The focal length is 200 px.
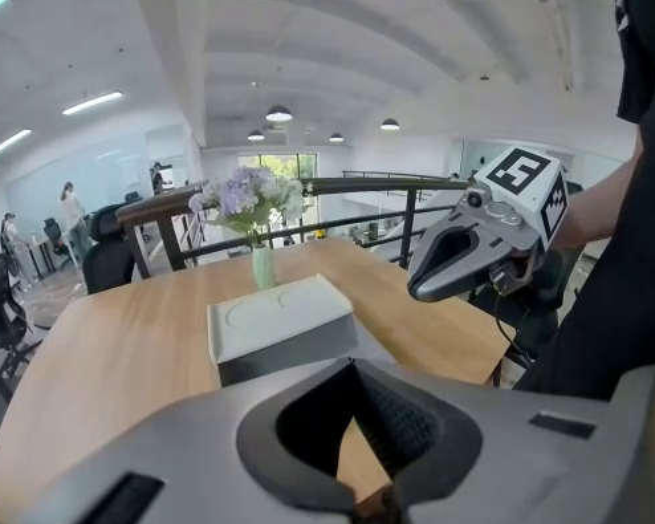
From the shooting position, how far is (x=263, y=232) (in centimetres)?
48.2

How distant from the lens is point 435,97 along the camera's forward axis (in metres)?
3.956

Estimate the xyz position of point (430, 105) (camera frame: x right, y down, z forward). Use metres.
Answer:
(2.684, -4.322, 4.197)

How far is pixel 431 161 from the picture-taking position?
5154mm

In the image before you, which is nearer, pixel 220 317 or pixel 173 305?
pixel 220 317

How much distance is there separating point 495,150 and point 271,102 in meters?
6.296

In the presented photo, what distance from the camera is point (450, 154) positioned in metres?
4.877

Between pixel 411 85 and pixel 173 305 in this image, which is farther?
pixel 411 85

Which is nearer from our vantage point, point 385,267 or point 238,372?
point 238,372

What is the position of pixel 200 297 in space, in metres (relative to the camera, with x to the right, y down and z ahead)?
(-0.362, 0.100, 0.527)

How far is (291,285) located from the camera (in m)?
0.432

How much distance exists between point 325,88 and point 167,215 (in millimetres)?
5175

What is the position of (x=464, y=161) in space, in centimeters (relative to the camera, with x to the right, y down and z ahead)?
(405.7, -308.9, 482.2)

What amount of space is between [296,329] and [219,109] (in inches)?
232.13

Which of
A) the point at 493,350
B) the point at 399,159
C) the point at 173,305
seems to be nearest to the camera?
the point at 493,350

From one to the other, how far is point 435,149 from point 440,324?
6450 millimetres

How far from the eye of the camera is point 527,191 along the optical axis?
0.122m

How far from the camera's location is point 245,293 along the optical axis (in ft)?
1.766

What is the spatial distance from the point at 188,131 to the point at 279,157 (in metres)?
2.642

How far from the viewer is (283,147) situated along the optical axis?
5.492 m

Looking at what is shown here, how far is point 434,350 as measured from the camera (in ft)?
1.079

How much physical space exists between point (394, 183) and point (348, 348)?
1080 millimetres

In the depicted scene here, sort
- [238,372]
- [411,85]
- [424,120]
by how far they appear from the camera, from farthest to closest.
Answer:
1. [424,120]
2. [411,85]
3. [238,372]
